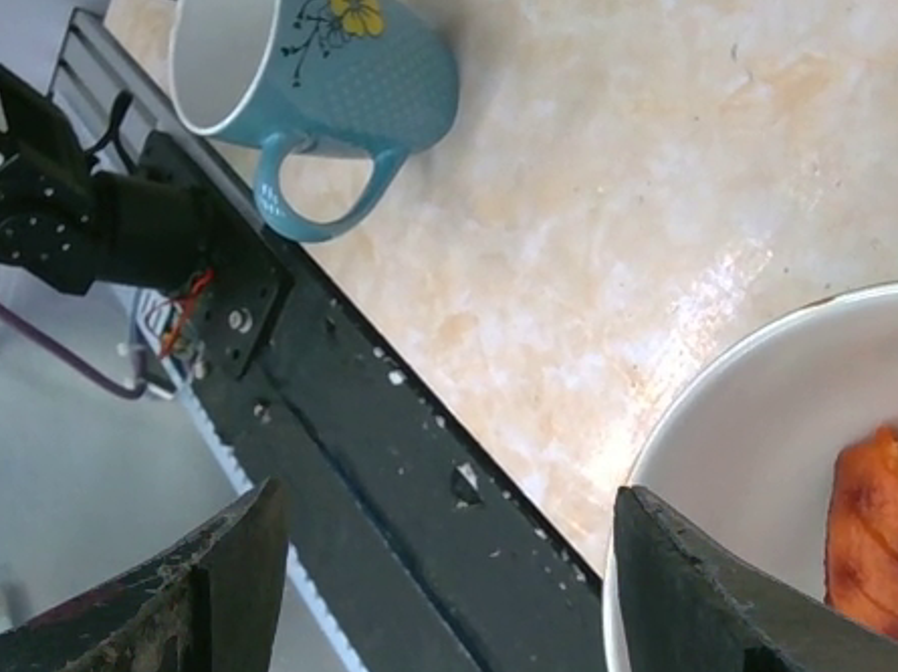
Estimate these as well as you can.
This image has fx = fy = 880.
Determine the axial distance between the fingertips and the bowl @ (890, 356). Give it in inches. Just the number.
2.3
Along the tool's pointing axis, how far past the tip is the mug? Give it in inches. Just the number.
8.4
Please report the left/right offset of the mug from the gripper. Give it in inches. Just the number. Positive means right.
-2.1
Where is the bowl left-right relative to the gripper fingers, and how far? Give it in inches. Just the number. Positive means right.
+4.1
